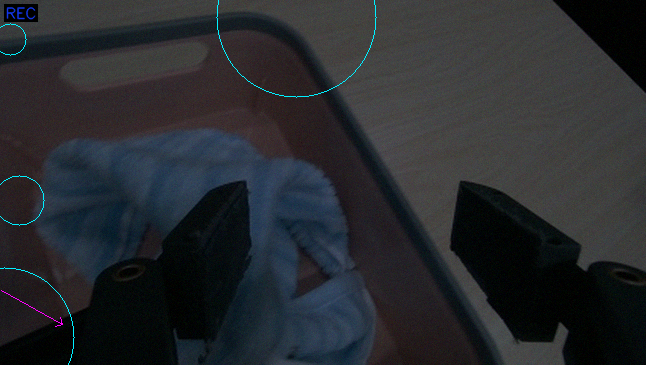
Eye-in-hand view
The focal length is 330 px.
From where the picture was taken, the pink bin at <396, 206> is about 18.3 cm away.
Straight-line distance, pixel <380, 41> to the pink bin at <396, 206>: 25.9 cm.
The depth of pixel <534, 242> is 6.9 cm.
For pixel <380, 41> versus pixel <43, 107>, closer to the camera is pixel <43, 107>.
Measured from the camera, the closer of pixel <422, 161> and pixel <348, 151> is pixel <348, 151>.
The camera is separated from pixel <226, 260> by 8.1 cm.
